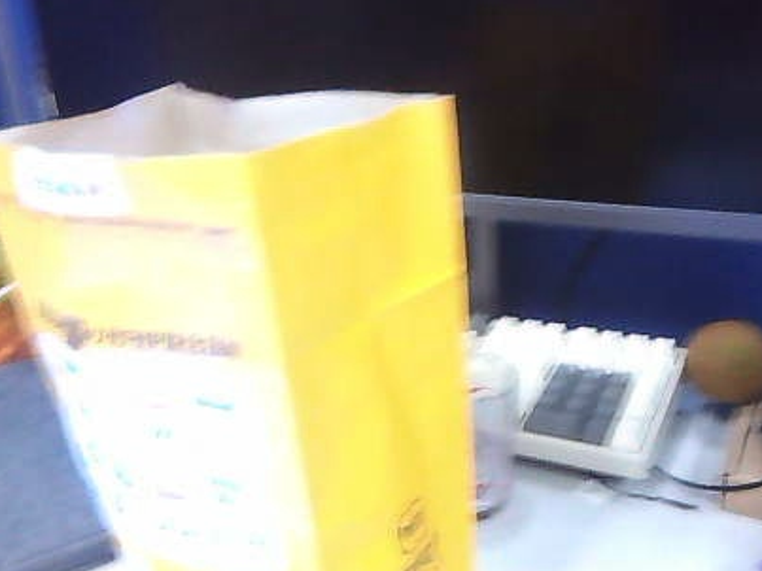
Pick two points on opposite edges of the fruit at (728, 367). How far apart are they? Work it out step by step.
Real size ≈ 5.8 cm
Endpoints: (722, 401), (739, 320)
Apparent size = √((739 - 722)² + (401 - 320)²) = 83 px
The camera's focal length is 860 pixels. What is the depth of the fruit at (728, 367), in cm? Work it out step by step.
Distance = focal length · real size / apparent size = 860 · 5.8 / 83 = 60.1 cm
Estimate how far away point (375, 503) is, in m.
0.329
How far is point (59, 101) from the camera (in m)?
0.870
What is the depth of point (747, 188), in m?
0.490
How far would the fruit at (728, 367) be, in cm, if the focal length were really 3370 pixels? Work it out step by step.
Distance = focal length · real size / apparent size = 3370 · 5.8 / 83 = 235.5 cm
